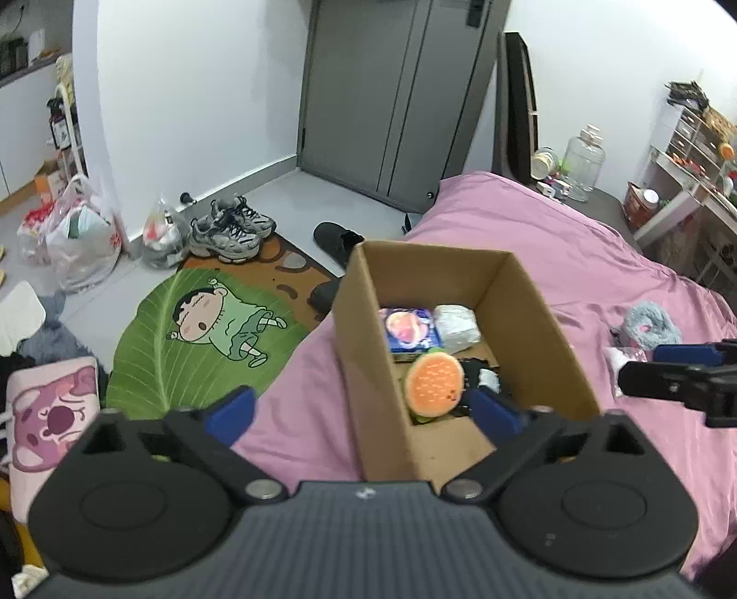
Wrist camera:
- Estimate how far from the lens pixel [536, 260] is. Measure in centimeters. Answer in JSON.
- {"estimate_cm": 47.2}
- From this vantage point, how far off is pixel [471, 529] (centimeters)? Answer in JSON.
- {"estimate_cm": 4.8}
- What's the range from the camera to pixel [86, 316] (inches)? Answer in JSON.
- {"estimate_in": 31.3}
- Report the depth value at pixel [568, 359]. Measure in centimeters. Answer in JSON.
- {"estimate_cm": 23.9}
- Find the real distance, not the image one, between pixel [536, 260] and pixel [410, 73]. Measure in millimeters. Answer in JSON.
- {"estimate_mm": 1003}
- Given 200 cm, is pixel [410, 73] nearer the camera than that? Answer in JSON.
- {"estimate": true}
